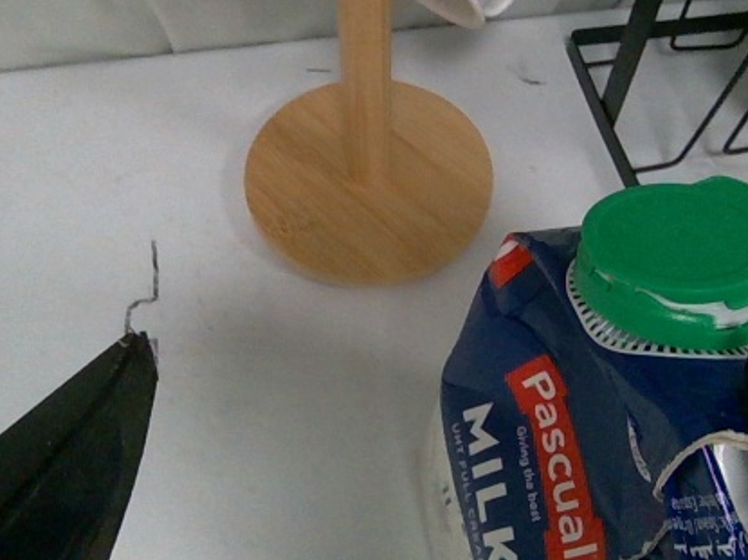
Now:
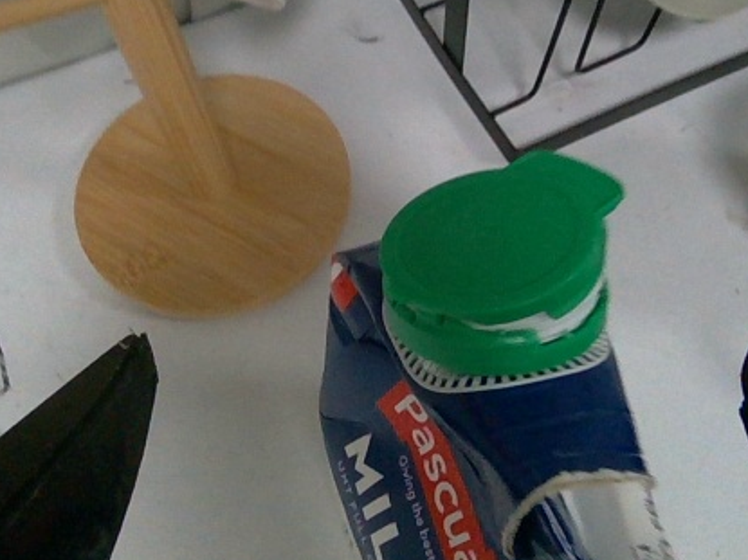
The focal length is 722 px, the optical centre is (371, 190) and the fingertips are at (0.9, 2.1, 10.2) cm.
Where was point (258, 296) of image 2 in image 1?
[388, 276]
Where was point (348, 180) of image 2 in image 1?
[489, 197]
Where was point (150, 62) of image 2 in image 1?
[361, 45]
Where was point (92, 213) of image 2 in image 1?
[260, 170]
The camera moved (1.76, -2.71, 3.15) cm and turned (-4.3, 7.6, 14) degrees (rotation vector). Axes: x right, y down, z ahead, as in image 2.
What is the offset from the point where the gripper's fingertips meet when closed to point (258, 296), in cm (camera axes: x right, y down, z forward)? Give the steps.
In image 1: (388, 276)
Lens distortion: small
With the camera's turn undone = (388, 276) rotated by (4.3, -7.6, -14) degrees = (307, 227)
Parallax in y = 227 − 296 = -69 px
Pixels from centre = 227 − 190 = 37 px
Depth = (focal length × move down − pixels from centre × move ahead) / parallax = (722 × (-2.71) − 37 × 3.15) / (-69) = (-1956.62 − 116.55) / (-69) = -2073.17 / (-69) = 30.0 cm
Right of the camera = (x − centre x) × depth / focal length = (258 − 371) × 30.0 / 722 = -4.7 cm
Down from the camera = (y − centre y) × depth / focal length = (296 − 190) × 30.0 / 722 = 4.4 cm
Offset = (right, down, depth) − fingertips = (-4.7, 4.4, 30.0) − (0.9, 2.1, 10.2) = (-5.6, 2.3, 19.8) cm
If I closed now, would that point be between the fingertips? no
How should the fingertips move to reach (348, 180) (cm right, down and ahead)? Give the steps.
In image 1: (489, 197)
Lens distortion: small
With the camera's turn undone = (489, 197) rotated by (4.3, -7.6, -14) degrees = (385, 127)
Parallax in y = 127 − 180 = -53 px
Pixels from centre = 127 − 190 = -63 px
Depth = (focal length × move down − pixels from centre × move ahead) / parallax = (722 × (-2.71) − (-63) × 3.15) / (-53) = (-1956.62 − (-198.45)) / (-53) = -1758.17 / (-53) = 33.2 cm
Right of the camera = (x − centre x) × depth / focal length = (348 − 371) × 33.2 / 722 = -1.1 cm
Down from the camera = (y − centre y) × depth / focal length = (180 − 190) × 33.2 / 722 = -0.5 cm
Offset = (right, down, depth) − fingertips = (-1.1, -0.5, 33.2) − (0.9, 2.1, 10.2) = (-2.0, -2.6, 23.0) cm
If I closed now, would that point be between the fingertips? no
